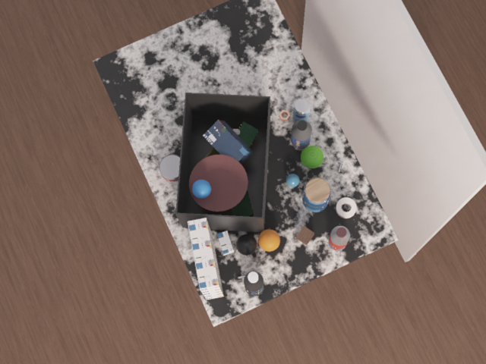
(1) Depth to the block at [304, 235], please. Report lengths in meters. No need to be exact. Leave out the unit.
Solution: 2.8
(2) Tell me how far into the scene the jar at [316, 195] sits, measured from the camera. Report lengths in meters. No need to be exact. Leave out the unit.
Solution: 2.7
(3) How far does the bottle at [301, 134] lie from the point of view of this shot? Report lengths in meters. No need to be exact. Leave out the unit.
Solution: 2.8
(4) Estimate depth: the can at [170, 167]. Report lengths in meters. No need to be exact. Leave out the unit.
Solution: 2.9
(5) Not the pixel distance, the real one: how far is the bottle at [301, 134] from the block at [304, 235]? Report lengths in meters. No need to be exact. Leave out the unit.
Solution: 0.3
